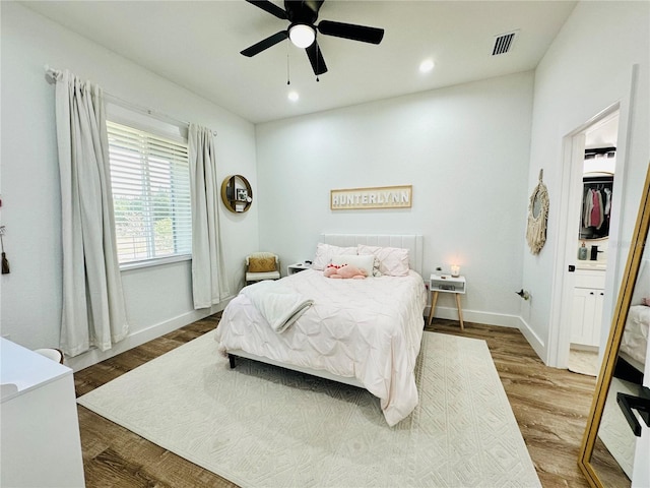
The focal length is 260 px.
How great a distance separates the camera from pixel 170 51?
2705 millimetres

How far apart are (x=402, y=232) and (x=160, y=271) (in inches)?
128

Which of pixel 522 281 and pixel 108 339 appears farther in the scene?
pixel 522 281

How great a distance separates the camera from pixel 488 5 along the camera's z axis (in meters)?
2.13

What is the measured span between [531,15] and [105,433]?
4569mm

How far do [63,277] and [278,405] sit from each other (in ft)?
7.21

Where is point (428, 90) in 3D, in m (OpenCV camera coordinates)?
(1.39, -2.06, 3.53)

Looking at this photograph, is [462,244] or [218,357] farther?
[462,244]

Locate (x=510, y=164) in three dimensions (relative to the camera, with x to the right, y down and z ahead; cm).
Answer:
(231, -99, 327)

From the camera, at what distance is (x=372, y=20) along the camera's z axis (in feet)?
7.58

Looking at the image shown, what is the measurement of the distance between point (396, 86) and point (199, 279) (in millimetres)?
3686

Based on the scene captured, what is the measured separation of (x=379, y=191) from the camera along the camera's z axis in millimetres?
3883

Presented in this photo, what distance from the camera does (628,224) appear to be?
154 cm

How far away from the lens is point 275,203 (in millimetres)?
4660

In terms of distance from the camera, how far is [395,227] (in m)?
3.85

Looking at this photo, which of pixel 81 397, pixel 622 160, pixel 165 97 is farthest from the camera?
pixel 165 97

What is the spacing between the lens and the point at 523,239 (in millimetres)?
3266

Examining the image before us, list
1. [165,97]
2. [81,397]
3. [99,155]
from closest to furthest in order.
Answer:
[81,397]
[99,155]
[165,97]

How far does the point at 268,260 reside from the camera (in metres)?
4.43

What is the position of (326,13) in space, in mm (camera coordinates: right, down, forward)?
(13, -1959, 2232)

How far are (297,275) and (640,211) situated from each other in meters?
2.92

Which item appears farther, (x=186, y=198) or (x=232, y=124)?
(x=232, y=124)

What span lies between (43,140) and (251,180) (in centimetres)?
264
